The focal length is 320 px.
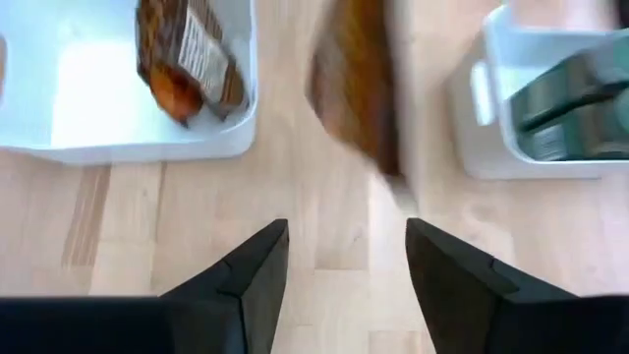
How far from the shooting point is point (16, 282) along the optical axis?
0.828 feet

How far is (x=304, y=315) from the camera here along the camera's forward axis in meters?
0.27

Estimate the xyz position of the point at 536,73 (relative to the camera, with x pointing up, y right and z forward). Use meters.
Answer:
(0.115, 0.240, 0.345)

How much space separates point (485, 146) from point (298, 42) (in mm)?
208

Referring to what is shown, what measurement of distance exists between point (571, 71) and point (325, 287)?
0.27 meters

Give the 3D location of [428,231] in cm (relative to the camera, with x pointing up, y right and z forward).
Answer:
(-1.6, 3.3, 9.3)

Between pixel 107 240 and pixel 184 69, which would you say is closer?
pixel 184 69

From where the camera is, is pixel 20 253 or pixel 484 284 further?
pixel 20 253

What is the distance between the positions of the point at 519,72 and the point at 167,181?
37.7 centimetres

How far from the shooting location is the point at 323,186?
0.30 metres

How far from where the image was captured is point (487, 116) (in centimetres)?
26.0

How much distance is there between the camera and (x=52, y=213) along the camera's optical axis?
10.53 inches

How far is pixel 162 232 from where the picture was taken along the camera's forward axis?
27.3 centimetres

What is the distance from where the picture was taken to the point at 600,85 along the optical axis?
237 millimetres

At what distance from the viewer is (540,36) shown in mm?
298

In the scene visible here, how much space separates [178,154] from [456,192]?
0.26 m
